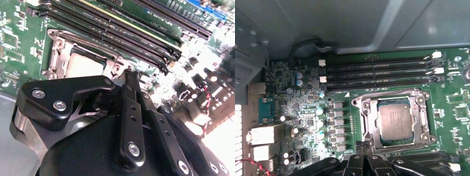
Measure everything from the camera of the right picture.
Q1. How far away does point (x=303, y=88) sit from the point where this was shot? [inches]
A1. 7.3 inches

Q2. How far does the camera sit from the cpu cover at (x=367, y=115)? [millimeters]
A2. 180 millimeters

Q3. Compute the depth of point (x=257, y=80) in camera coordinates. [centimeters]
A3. 16.7 centimeters

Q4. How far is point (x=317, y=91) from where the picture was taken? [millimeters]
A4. 185 millimeters

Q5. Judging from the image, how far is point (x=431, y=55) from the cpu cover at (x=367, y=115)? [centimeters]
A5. 11.1 centimeters

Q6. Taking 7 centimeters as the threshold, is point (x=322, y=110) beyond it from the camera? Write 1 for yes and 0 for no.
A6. 1

